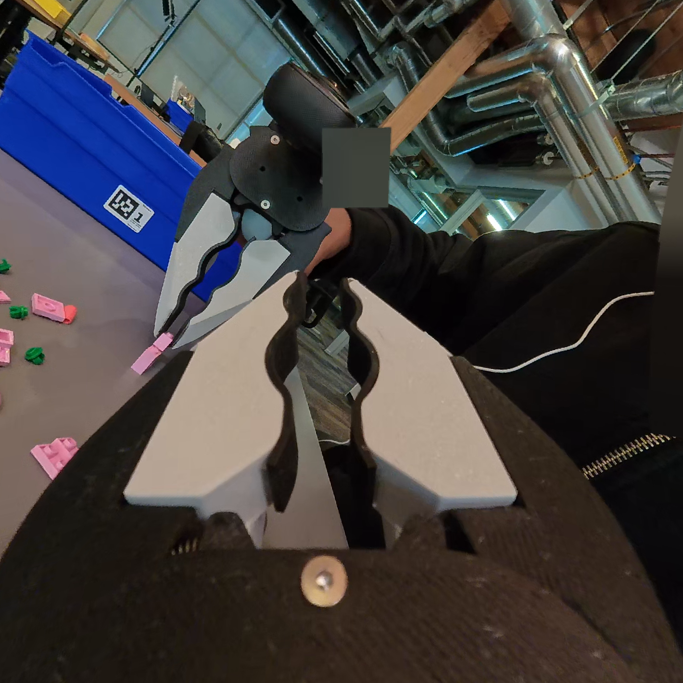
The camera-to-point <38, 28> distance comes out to 376 cm.
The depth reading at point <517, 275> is 40 cm.
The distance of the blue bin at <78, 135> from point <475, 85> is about 314 cm.
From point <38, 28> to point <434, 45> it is 409 cm.
